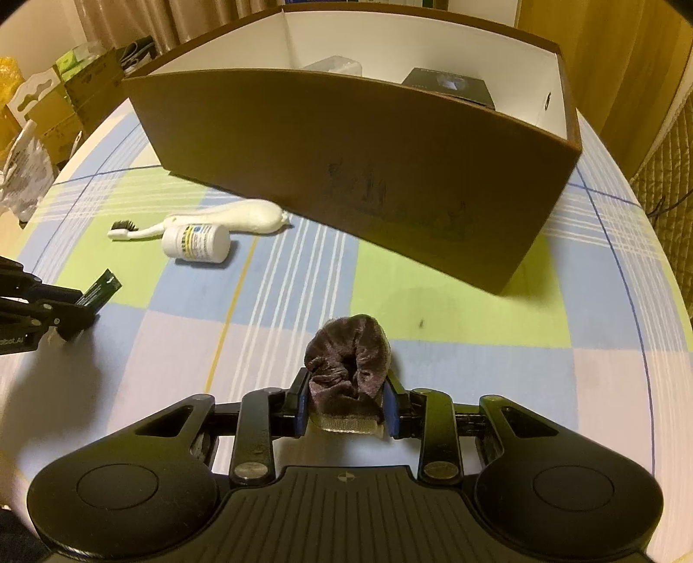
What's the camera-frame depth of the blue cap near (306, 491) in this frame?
Can't see any blue cap

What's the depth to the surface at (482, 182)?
About 13.1 cm

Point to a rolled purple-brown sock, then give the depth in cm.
(349, 368), 11.6 cm

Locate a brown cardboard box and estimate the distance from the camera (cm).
(347, 173), 17.4 cm

